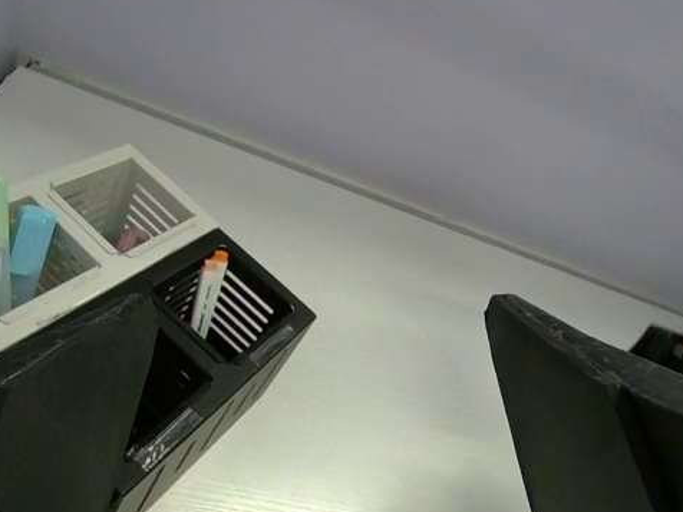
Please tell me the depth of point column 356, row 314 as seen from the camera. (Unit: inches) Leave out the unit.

24.9

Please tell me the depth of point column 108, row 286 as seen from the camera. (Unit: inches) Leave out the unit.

14.5

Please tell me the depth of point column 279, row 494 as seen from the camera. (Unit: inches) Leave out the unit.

18.1

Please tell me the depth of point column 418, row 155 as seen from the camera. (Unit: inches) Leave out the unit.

31.7

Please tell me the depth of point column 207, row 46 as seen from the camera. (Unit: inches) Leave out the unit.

27.5

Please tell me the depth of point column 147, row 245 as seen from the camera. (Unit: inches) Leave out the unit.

15.8

